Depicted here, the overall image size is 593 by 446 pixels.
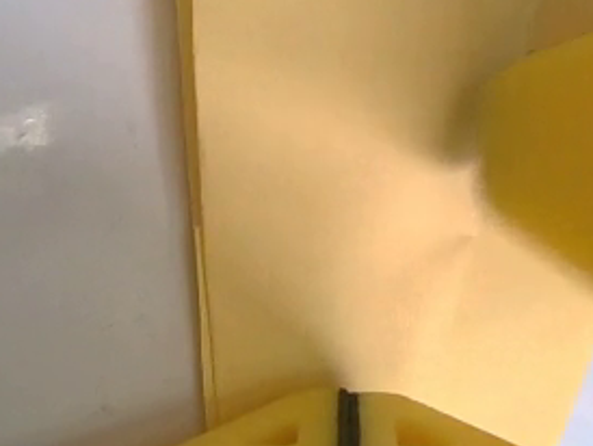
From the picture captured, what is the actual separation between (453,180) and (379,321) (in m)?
0.021

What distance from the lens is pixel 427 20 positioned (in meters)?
0.107

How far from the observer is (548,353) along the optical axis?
0.426 ft

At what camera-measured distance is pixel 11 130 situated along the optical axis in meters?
0.075

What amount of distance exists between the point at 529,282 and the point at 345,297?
37mm

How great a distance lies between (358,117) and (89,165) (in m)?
0.034

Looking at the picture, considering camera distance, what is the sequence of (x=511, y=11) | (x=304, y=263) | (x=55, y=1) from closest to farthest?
(x=55, y=1) → (x=304, y=263) → (x=511, y=11)

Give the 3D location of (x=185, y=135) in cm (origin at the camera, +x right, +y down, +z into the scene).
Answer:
(-1.1, -0.9, 8.6)

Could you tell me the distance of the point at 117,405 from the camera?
0.084 metres

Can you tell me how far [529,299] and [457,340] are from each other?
0.056ft

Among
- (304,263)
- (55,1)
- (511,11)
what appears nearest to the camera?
(55,1)

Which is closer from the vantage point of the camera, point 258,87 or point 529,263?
point 258,87

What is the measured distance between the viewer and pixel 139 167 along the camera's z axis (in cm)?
8.3

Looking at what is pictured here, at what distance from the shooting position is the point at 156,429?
8.7 centimetres

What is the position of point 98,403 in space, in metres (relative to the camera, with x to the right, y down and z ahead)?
(-0.018, 0.017, 0.083)

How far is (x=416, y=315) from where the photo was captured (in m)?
0.110

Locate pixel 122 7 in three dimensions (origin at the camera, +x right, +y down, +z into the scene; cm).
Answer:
(-1.6, -2.0, 8.0)

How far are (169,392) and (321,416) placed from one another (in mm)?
15

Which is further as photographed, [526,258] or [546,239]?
[526,258]

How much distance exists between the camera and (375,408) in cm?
8.8

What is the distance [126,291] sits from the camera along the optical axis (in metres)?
0.084

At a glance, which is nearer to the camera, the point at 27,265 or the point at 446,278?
the point at 27,265

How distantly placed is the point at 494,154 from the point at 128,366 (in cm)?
4.3
